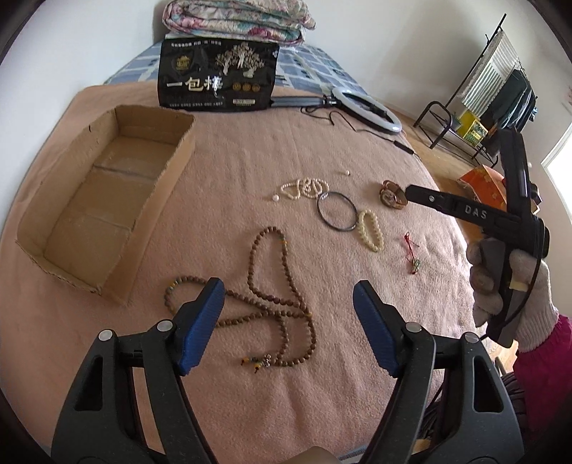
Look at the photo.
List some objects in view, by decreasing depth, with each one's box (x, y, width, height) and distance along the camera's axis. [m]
- white ring light: [332, 87, 70, 47]; 0.554 m
- brown wooden bracelet: [380, 180, 28, 30]; 0.368 m
- white pearl necklace: [280, 177, 50, 23]; 0.341 m
- white pearl necklace: [357, 210, 27, 42]; 0.328 m
- black package bag: [158, 37, 121, 75]; 0.322 m
- brown bead necklace: [164, 227, 153, 146]; 0.191 m

